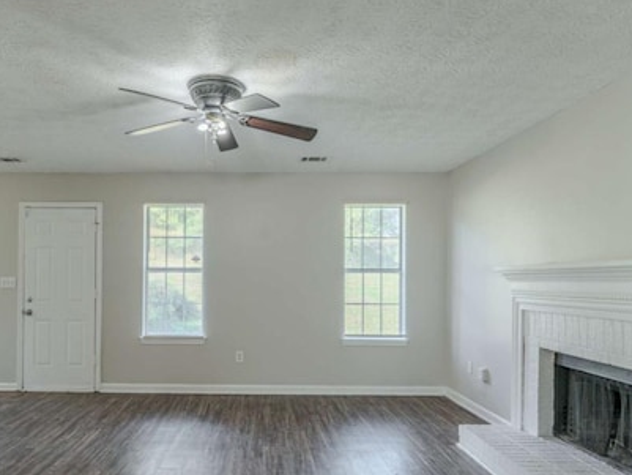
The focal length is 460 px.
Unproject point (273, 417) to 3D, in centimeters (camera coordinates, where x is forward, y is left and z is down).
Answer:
(423, 42, 171)

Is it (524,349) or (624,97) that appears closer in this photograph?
(624,97)

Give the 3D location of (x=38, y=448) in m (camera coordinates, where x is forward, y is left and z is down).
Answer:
(3.13, 2.13, 1.62)

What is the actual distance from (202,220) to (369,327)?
7.57ft

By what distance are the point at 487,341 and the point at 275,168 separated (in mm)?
2761

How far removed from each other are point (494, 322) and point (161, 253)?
355 cm

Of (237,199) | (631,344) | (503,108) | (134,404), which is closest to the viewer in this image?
(631,344)

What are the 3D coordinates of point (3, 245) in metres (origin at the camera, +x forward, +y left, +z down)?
(4.86, 3.65, 0.08)

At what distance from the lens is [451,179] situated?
5.49 metres

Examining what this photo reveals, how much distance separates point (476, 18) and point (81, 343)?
4.81m

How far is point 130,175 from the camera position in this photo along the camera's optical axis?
512 cm

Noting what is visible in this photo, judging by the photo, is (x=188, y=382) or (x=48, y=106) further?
(x=188, y=382)

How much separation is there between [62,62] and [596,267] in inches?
130

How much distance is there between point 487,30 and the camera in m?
2.44

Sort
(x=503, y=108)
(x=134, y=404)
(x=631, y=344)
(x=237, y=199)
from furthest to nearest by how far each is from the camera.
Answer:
(x=237, y=199) > (x=134, y=404) > (x=503, y=108) > (x=631, y=344)

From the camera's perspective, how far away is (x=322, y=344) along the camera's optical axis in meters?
5.23

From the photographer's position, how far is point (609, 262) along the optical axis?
2.86 meters

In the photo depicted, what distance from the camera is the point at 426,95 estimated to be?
3.24 metres

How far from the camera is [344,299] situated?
211 inches

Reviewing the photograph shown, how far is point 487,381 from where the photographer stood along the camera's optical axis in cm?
451

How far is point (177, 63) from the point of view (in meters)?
2.55

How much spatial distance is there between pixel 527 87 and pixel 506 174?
1278mm

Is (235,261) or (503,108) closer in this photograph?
(503,108)
